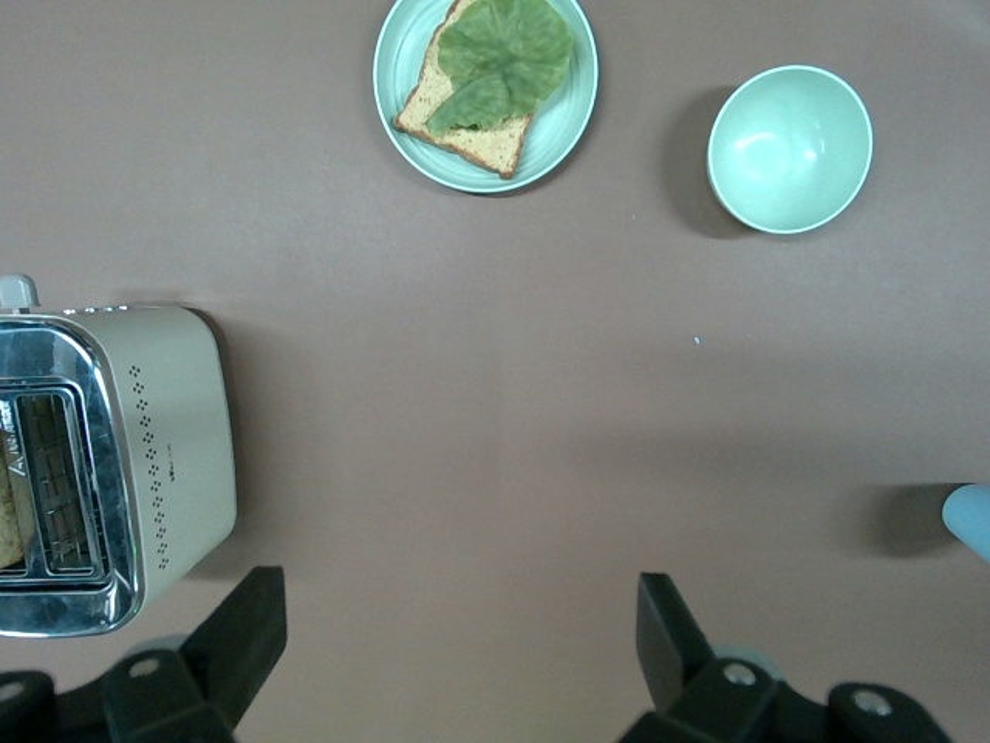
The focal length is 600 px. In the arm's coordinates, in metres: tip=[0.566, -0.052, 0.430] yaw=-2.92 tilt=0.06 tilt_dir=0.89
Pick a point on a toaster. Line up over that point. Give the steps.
Toaster: pixel (118, 496)
Going straight down, the gripper lands at: (509, 386)
Gap right in the image ≈ -0.291 m
Gap up in the image ≈ -0.055 m
Image right, in the arm's axes = (cos(yaw), sin(yaw)) = (cos(-2.92), sin(-2.92)) = (-0.976, -0.220)
Image up, in the arm's axes = (-sin(yaw), cos(yaw)) = (0.220, -0.976)
Move = gap right × image right + gap up × image up = -0.291 × (-0.976, -0.220) + (-0.055) × (0.220, -0.976) = (0.272, 0.118) m
New position = tip + move = (0.566, -0.052) + (0.272, 0.118) = (0.838, 0.066) m
Length of the move = √(0.272² + 0.118²) = 0.296 m
Lined up already (within 0.02 m)? 0.296 ≥ 0.02, so no
